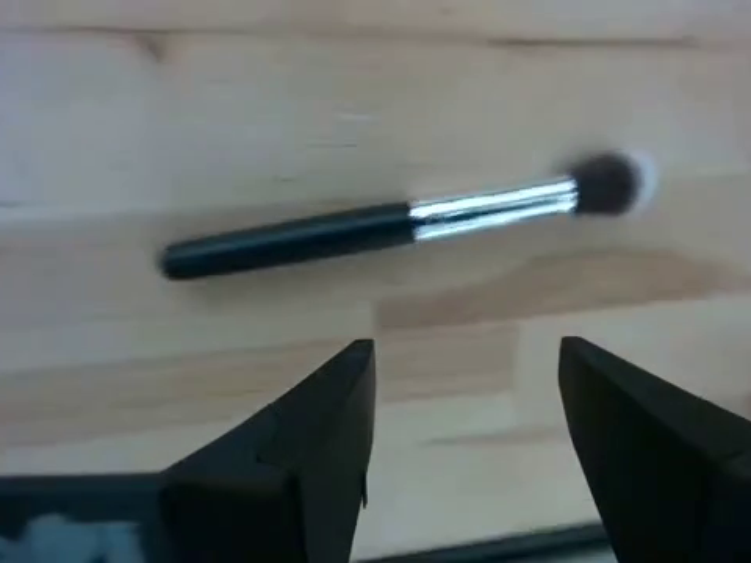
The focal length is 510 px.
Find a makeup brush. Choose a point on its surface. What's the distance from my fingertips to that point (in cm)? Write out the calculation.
Where the fingertips would meet: at (477, 364), depth: about 10.9 cm
Makeup brush: at (607, 186), depth: about 15.8 cm
Forward = object depth - fingertip depth = 15.8 - 10.9 = 4.9 cm
Right of the fingertips: about 4.5 cm
Down from the fingertips: about -4.7 cm
Distance = sqrt(forward^2 + right^2 + down^2) = sqrt(4.9^2 + 4.5^2 + (-4.7)^2) = 8.1 cm
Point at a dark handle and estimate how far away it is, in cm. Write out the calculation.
Pixel: (363, 229)
Edge pixels: (162, 264), (410, 221)
Span in the image = sqrt((410 - 162)^2 + (264 - 221)^2) = 252 px
Physical span: about 7.0 cm
Depth = focal length * physical span / span in the image = 510 * 7.0 / 252 = 14.2 cm
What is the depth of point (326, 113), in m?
0.135
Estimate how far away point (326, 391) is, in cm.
7.9
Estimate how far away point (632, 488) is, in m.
0.077
